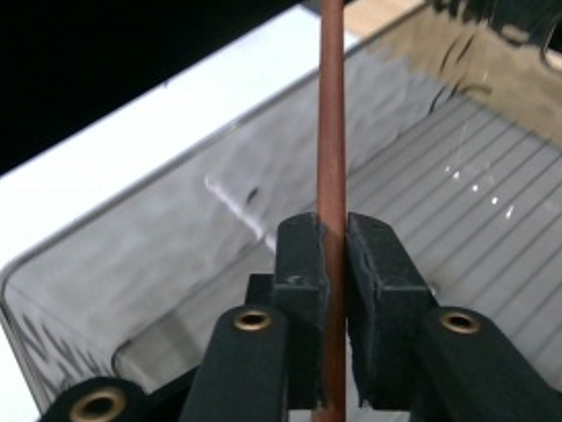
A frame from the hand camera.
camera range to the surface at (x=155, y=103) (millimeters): 302
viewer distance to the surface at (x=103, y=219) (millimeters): 154
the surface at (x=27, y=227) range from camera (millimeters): 253
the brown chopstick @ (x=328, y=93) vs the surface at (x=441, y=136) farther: surface at (x=441, y=136)
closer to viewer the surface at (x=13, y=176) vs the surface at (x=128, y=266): surface at (x=128, y=266)
